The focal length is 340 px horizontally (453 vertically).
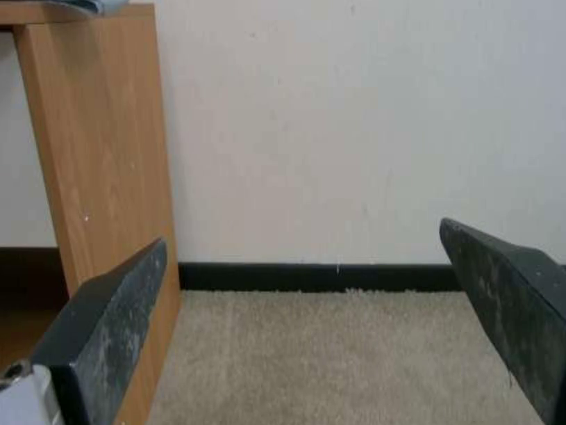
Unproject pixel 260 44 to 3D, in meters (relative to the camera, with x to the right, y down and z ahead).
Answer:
(-0.040, -0.223, 0.604)

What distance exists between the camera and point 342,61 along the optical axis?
617 mm

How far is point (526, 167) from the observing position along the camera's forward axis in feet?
2.274

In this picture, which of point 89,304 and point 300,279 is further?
point 300,279

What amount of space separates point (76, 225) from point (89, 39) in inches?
5.81

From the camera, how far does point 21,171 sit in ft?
0.993

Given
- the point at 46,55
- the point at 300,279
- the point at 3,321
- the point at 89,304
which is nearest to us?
the point at 89,304

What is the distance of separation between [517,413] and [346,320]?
303mm

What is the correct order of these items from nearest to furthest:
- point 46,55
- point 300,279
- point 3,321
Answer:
point 46,55, point 3,321, point 300,279

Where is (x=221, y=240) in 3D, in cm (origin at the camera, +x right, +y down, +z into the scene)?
(-13.1, 4.5, 72.8)

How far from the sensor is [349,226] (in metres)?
0.727

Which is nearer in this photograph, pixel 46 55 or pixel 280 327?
pixel 46 55

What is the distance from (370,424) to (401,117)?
41.3 centimetres

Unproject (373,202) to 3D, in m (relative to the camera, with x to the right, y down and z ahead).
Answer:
(0.189, -0.015, 0.710)

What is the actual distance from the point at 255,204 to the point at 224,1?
0.290 m

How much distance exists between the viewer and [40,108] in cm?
28.6

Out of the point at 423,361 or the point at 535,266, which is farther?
the point at 423,361

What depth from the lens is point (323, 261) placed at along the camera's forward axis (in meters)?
0.753

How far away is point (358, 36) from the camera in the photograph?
0.605 m

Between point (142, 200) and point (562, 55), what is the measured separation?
0.759 meters

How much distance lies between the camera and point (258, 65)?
61.5 centimetres

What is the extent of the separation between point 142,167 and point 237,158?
0.205 meters

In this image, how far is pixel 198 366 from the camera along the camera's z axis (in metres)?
0.611
